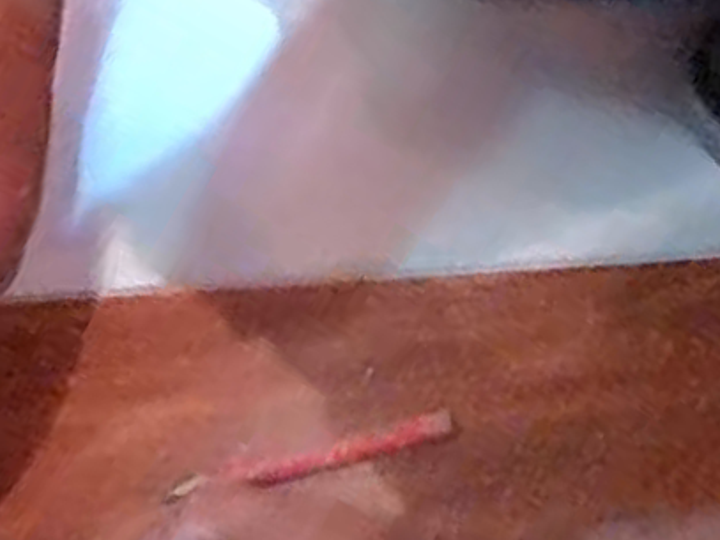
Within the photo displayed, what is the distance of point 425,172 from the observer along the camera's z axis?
49.6 centimetres

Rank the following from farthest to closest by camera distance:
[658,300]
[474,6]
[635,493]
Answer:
1. [474,6]
2. [658,300]
3. [635,493]

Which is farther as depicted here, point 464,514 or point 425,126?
point 425,126

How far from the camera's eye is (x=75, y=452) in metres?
0.444

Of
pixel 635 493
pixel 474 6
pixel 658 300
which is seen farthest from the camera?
pixel 474 6

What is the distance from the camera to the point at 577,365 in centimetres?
45.4

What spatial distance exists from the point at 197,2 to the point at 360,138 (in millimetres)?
105

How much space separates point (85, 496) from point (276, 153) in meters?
0.158

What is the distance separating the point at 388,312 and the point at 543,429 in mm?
77

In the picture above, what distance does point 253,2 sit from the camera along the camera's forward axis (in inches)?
20.94

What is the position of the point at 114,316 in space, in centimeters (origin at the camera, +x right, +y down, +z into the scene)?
(-9.5, 1.8, 46.8)

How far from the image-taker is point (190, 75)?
0.517m

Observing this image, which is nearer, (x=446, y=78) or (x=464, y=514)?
(x=464, y=514)

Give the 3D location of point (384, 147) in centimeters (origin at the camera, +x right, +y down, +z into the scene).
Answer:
(1.1, -5.2, 50.1)

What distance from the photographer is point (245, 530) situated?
406mm

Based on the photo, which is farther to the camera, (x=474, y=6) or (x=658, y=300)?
(x=474, y=6)

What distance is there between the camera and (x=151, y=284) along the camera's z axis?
1.559 ft

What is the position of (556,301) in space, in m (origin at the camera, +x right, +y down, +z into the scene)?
(0.079, 0.013, 0.467)

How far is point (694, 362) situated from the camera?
449 mm

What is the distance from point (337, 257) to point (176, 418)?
3.58 inches

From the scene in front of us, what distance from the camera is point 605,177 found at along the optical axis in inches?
19.27

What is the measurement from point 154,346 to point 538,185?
0.170 m

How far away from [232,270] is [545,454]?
0.144m
